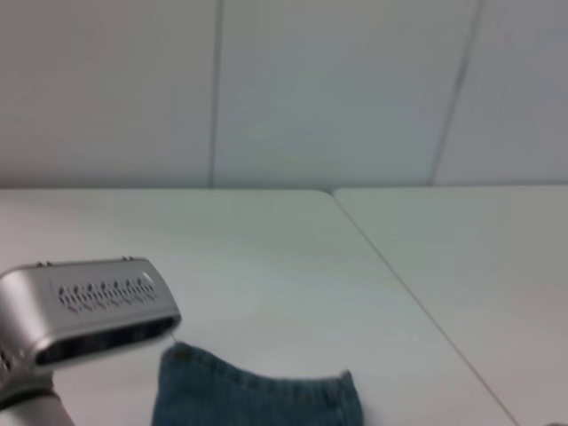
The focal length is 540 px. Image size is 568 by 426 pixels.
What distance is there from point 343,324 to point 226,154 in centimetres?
34.5

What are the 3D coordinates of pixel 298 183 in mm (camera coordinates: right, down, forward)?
(14, -50, 856)

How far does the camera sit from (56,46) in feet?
2.183

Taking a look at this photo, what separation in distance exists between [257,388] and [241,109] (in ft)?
1.427

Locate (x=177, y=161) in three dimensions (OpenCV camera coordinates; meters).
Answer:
(-0.165, -0.077, 0.788)

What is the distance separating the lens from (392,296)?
24.62 inches

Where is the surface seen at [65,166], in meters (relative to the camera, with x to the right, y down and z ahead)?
(-0.310, -0.067, 0.749)

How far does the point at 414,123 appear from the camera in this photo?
0.850m

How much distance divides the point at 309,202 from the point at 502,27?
15.16 inches

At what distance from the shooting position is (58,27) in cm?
65.2

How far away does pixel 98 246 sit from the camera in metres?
0.645

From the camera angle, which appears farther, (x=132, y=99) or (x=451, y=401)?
(x=132, y=99)

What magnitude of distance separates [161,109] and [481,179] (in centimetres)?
55.7

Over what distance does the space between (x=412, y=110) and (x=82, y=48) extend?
1.567 ft

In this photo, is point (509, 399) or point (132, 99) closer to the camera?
point (509, 399)

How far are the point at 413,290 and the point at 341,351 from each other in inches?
6.03

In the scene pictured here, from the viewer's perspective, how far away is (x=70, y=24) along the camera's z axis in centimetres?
65.2

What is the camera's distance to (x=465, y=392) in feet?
1.659

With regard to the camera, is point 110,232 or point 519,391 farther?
point 110,232

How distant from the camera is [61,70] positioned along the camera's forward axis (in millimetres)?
683

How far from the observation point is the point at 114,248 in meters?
0.644
